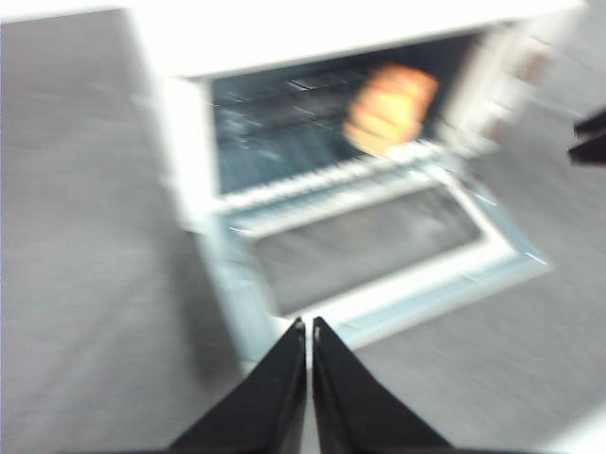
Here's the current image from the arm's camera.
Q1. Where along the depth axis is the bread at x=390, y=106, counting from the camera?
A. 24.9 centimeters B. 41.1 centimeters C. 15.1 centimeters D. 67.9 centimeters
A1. B

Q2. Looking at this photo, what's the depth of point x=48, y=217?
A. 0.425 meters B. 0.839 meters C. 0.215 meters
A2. A

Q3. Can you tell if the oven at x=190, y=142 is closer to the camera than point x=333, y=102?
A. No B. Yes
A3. B

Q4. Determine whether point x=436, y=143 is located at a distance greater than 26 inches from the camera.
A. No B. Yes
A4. A

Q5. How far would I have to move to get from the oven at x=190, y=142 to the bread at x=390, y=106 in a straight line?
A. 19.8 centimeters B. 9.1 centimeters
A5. A

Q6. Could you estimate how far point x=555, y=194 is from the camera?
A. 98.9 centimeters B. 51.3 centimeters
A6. B

